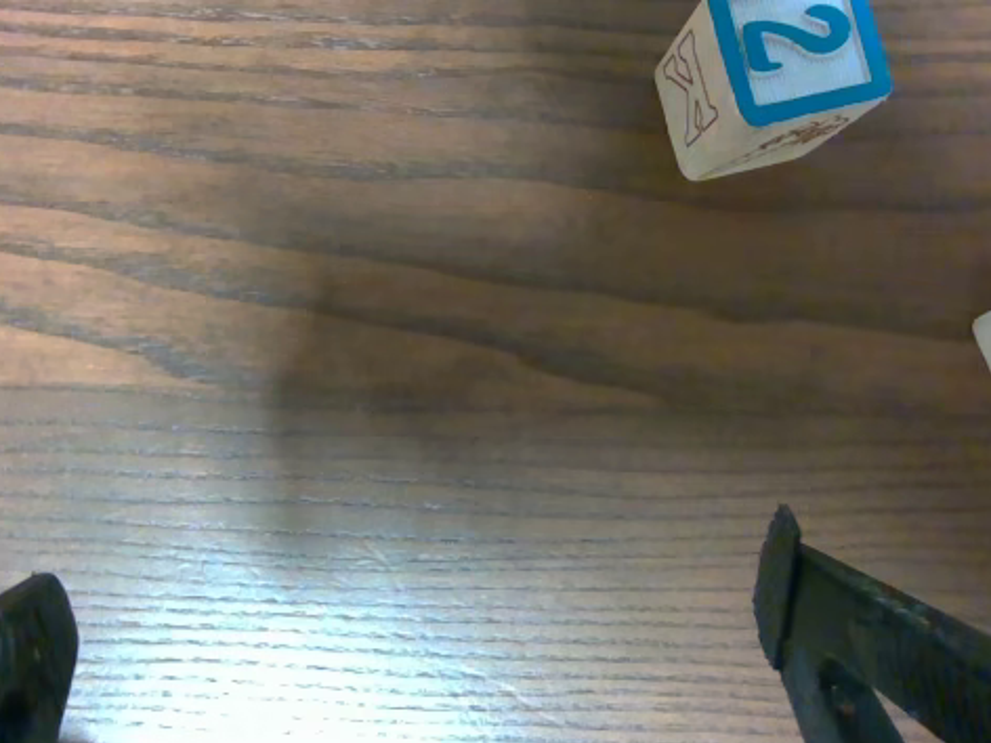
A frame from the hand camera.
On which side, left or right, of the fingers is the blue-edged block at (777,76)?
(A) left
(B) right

B

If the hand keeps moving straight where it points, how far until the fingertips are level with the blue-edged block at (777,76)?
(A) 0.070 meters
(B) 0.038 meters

A

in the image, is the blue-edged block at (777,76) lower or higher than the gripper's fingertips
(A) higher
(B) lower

A

